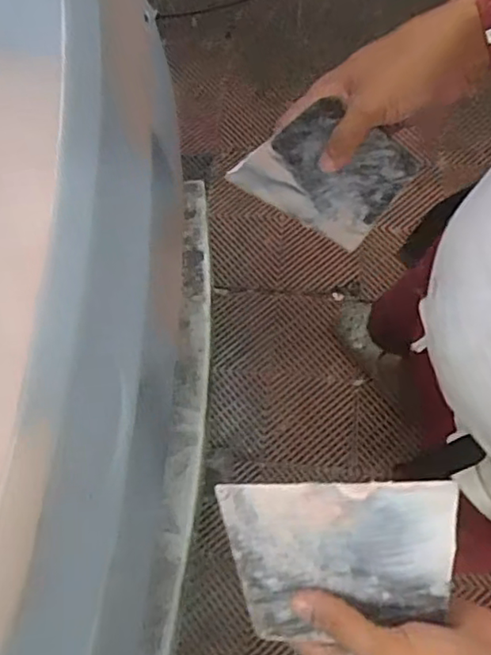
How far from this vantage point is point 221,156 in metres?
1.631

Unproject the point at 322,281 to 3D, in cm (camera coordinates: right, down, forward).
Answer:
(18.8, -11.5, 149.1)

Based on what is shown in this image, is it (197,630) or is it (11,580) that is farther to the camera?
(197,630)

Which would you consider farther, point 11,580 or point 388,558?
point 388,558

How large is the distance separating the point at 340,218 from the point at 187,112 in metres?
1.460

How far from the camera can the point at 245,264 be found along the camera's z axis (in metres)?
1.516

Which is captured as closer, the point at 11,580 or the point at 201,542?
the point at 11,580

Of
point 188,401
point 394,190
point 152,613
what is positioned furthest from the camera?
point 188,401

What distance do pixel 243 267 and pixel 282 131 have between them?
1.063 metres

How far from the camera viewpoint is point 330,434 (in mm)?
1388

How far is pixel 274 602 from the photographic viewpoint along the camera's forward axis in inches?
15.62

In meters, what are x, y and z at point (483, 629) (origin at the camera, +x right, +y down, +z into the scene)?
(0.140, 0.178, 0.373)

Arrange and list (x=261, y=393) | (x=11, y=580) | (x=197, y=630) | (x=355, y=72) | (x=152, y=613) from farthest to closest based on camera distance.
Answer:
1. (x=261, y=393)
2. (x=197, y=630)
3. (x=152, y=613)
4. (x=355, y=72)
5. (x=11, y=580)

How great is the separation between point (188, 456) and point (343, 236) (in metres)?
0.497

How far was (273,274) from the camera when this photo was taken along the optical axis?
59.44 inches

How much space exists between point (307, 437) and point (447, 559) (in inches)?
40.22

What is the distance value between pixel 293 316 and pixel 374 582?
111.2 centimetres

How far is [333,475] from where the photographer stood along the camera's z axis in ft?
4.419

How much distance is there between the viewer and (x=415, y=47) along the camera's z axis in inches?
15.67

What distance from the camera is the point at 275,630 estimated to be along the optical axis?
397 millimetres

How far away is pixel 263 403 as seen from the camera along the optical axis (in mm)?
1410

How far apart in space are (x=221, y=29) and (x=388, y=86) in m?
1.544

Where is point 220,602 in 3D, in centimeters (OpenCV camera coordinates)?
(-5.3, 56.3, 126.9)
